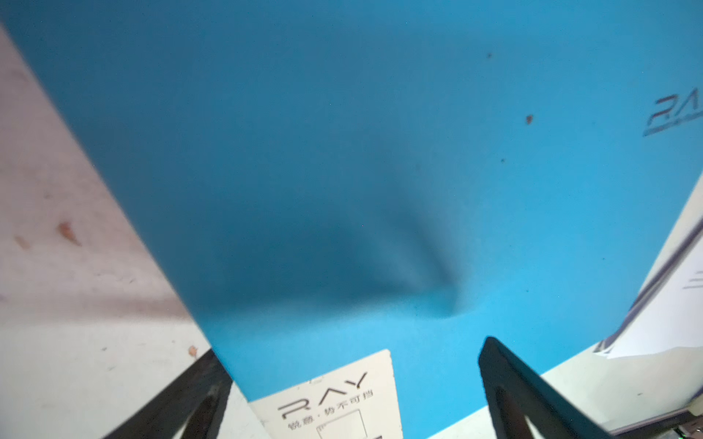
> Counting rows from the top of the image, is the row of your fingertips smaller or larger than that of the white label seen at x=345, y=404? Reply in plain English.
The row number is smaller for the fingertips.
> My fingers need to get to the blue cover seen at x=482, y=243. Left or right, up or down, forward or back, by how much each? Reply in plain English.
Relative to the jaws and in their own frame, the blue cover is 4.9 cm to the right, 3.8 cm up and 1.7 cm forward.
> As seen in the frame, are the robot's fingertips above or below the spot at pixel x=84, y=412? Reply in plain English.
The robot's fingertips appear above the spot at pixel x=84, y=412 in the frame.
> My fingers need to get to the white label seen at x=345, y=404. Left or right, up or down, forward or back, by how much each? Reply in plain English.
Relative to the jaws and in their own frame, the white label is 0.3 cm to the left, 3.5 cm down and 0.3 cm forward.
